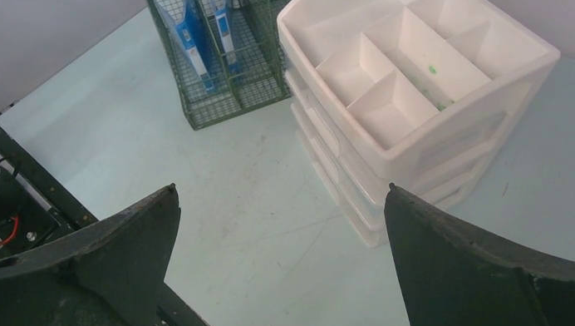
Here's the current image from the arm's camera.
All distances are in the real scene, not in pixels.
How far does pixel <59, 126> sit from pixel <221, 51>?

The distance of pixel <221, 51> from pixel <59, 126> is about 0.357 meters.

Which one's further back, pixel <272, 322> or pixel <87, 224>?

Comparing how far pixel <272, 322> and pixel <87, 224> are from the camera, the farther is pixel <87, 224>.

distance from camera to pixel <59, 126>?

The camera is separated from pixel <59, 126> by 0.684 meters.

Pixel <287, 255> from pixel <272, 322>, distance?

Pixel <287, 255> and pixel <272, 322> are 0.086 meters apart.

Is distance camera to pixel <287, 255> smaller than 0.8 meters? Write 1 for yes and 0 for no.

1

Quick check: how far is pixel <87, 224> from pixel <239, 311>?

The real-world distance between pixel <87, 224> and pixel <239, 311> is approximately 0.289 meters.

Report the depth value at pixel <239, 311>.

The depth of pixel <239, 311> is 0.469 meters.

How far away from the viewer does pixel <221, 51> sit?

Pixel <221, 51> lies at roughly 0.613 meters from the camera.

